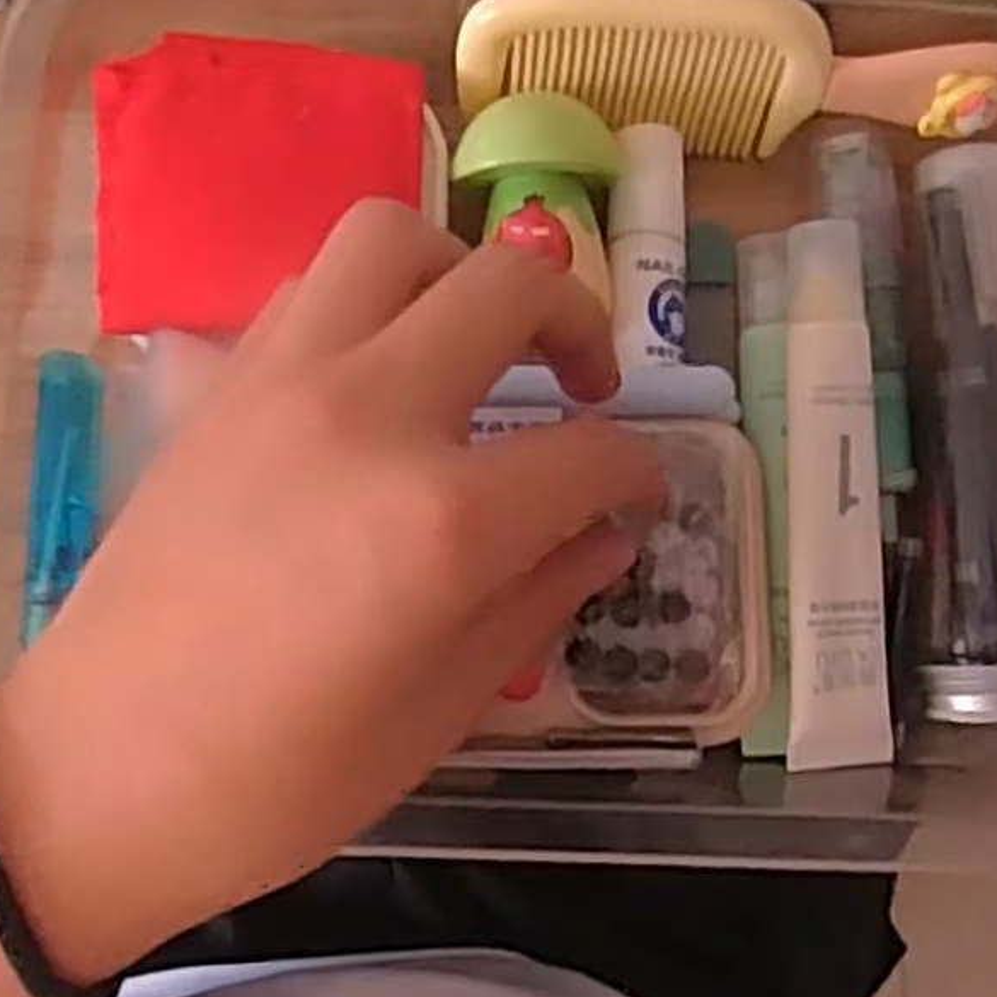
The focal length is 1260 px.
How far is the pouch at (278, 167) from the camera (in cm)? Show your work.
Endpoints: (95, 185), (422, 185)
Physical span ~ 7.5 cm
Apparent span = 422 - 95 = 327 px
Distance = focal length * physical span / apparent span = 1260 * 7.5 / 327 = 28.9 cm
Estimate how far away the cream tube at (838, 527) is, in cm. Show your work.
Endpoints: (838, 219), (838, 771)
Physical span ~ 12.7 cm
Apparent span = 771 - 219 = 552 px
Distance = focal length * physical span / apparent span = 1260 * 12.7 / 552 = 29.0 cm
